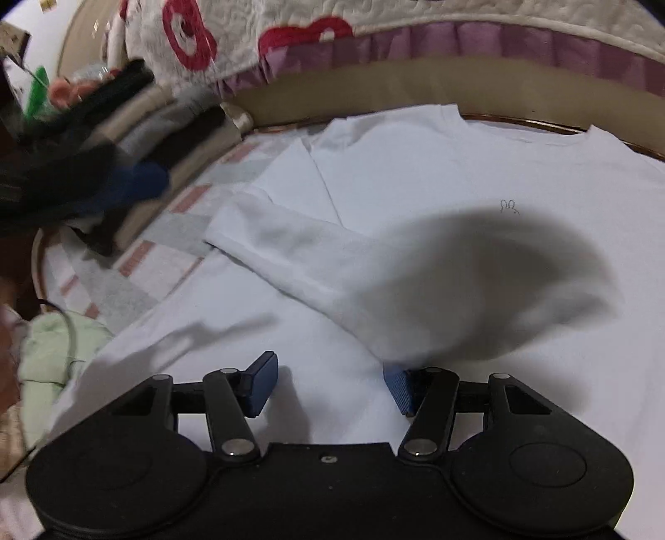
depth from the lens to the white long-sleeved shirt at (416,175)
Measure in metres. 0.252 m
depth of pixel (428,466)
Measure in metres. 0.051 m
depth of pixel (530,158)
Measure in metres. 0.224 m
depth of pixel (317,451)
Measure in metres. 0.057 m
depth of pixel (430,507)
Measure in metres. 0.040 m
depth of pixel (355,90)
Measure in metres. 0.398 m
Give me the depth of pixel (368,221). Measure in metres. 0.233 m
